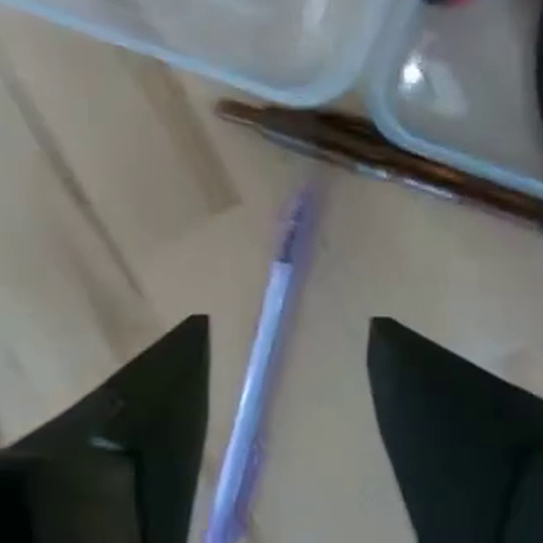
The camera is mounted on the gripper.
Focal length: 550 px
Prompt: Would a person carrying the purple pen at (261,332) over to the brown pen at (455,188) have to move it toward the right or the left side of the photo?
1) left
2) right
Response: 2

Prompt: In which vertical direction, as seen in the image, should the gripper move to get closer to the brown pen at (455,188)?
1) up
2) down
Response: 1

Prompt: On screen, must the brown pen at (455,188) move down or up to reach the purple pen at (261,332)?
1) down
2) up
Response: 1

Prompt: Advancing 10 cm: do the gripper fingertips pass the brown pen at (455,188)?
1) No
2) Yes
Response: 2

